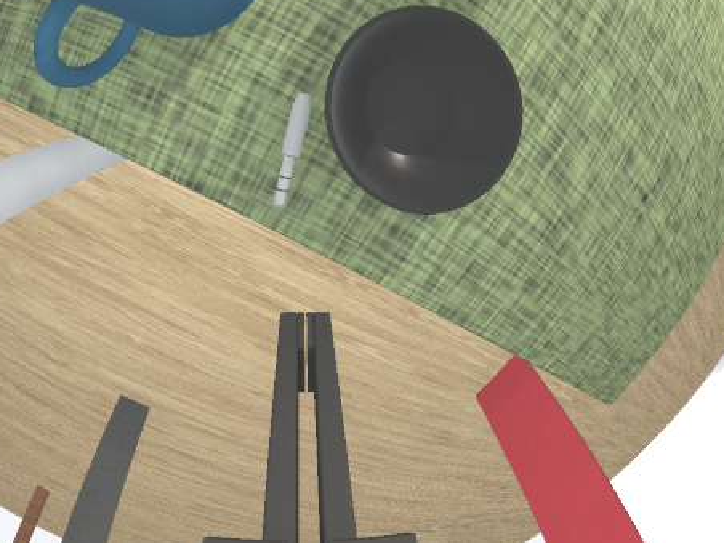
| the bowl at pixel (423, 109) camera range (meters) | 0.190 |
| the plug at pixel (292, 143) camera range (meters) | 0.180 |
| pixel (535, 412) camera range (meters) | 1.202 |
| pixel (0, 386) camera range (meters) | 1.068 |
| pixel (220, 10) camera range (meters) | 0.126 |
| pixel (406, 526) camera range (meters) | 2.141 |
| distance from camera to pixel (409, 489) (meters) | 1.839 |
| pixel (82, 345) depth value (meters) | 1.052 |
